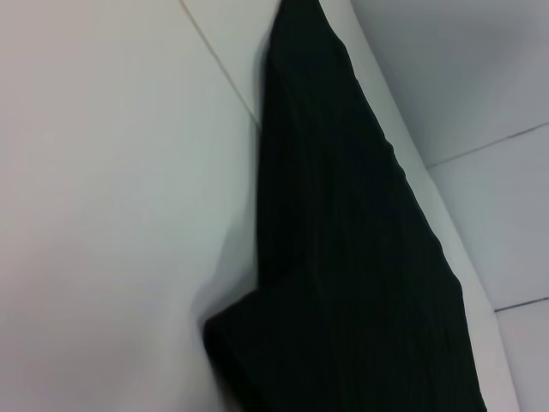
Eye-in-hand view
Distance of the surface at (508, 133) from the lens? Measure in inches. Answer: 37.1 inches.
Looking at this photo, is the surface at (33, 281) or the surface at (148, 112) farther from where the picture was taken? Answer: The surface at (148, 112).
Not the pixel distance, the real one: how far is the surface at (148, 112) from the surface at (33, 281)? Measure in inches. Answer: 3.9 inches.
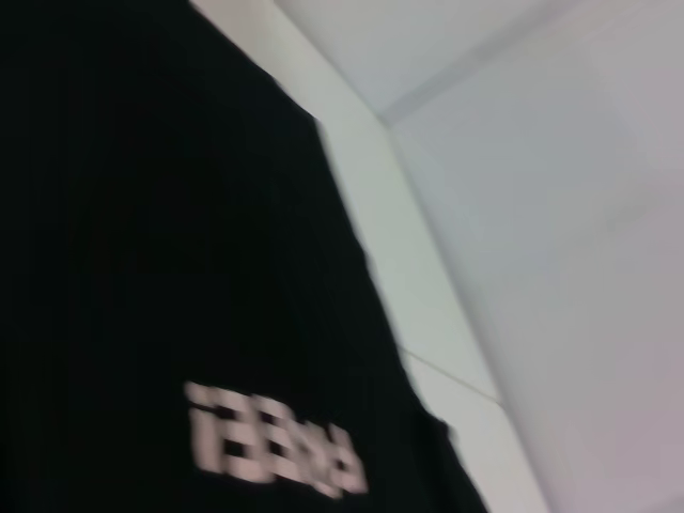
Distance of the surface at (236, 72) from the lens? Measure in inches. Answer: 27.0 inches.
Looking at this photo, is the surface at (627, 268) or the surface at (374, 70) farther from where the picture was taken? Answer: The surface at (374, 70).
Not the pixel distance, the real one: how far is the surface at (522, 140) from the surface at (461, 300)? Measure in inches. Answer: 10.8 inches.
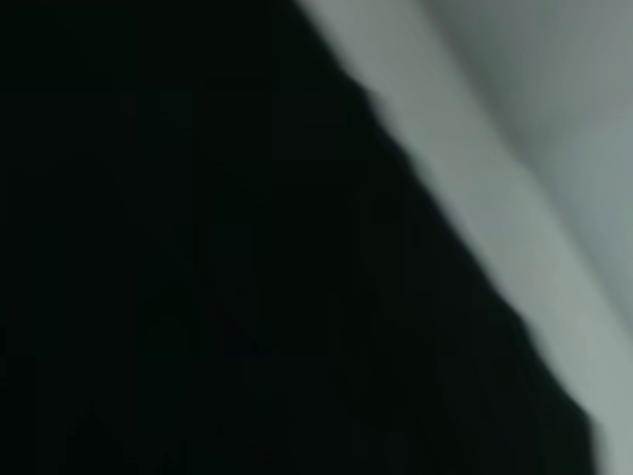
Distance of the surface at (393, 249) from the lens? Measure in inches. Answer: 22.0 inches.
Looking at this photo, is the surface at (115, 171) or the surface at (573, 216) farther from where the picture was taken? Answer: The surface at (573, 216).
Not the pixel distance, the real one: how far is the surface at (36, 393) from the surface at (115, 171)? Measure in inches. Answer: 3.8 inches.
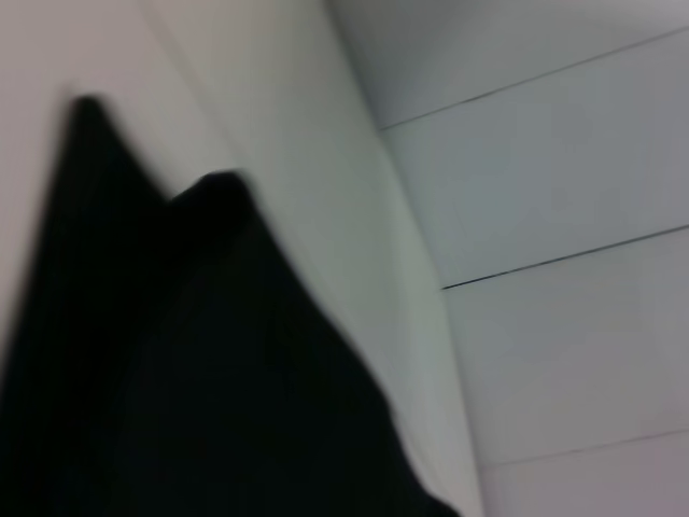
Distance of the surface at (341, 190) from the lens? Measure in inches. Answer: 27.3 inches.
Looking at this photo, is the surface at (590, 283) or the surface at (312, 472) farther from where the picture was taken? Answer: The surface at (590, 283).
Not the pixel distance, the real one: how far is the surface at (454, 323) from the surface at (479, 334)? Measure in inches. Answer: 2.2 inches.
